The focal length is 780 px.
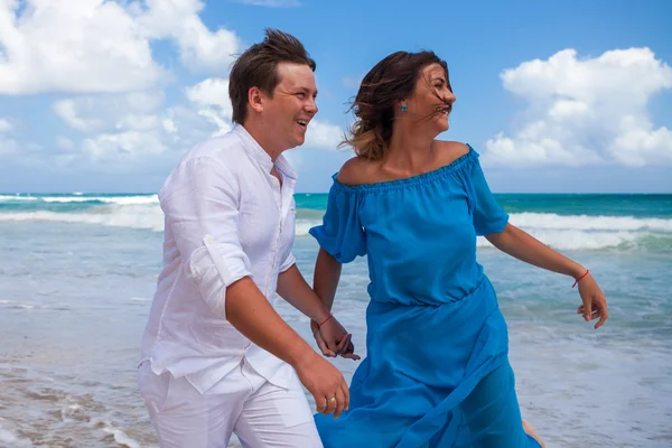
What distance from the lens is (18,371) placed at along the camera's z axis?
539cm

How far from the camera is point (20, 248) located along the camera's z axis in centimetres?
1444

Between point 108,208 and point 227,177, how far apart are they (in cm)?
3050

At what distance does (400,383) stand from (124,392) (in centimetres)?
277

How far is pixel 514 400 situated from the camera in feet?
8.86

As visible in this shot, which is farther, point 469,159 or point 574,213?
point 574,213

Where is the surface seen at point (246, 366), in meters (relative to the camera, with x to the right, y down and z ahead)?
(-0.25, 0.40, 2.19)

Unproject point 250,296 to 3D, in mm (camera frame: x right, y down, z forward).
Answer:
(-198, 167, 1813)

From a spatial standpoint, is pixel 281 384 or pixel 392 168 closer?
pixel 281 384

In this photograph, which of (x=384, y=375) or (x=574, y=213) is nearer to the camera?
(x=384, y=375)

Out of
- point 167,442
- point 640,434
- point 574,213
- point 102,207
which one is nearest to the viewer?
point 167,442

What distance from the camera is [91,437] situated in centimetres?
404

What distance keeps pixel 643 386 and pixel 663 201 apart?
2839 cm

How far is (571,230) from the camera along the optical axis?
20.9m

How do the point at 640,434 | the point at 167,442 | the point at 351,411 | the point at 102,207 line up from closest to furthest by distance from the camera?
the point at 167,442 → the point at 351,411 → the point at 640,434 → the point at 102,207

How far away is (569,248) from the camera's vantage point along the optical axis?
15859 millimetres

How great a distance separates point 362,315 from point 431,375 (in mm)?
4866

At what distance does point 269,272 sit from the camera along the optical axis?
225cm

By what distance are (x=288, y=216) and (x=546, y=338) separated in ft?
15.8

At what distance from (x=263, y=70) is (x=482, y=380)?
126cm

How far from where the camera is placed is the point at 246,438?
227cm

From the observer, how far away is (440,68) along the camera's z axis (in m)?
2.76

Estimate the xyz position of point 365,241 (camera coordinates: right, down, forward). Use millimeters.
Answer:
(105, 61, 2773)
